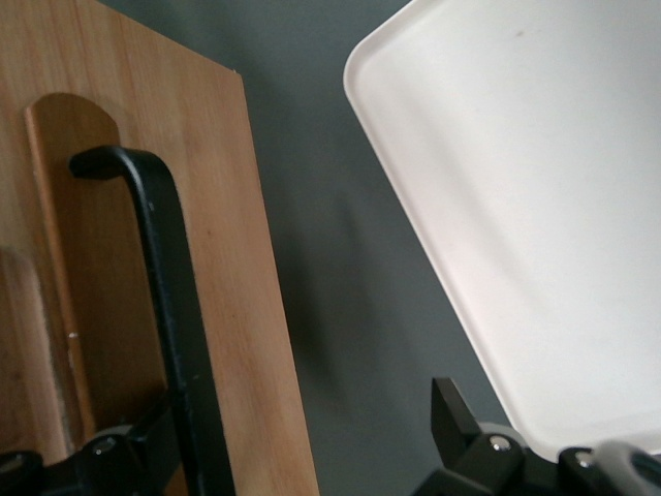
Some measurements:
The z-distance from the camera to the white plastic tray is 304mm.
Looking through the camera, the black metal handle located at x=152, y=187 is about 119mm away.
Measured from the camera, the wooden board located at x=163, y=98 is 179mm away.
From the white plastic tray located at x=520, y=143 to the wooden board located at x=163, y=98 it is 253mm.
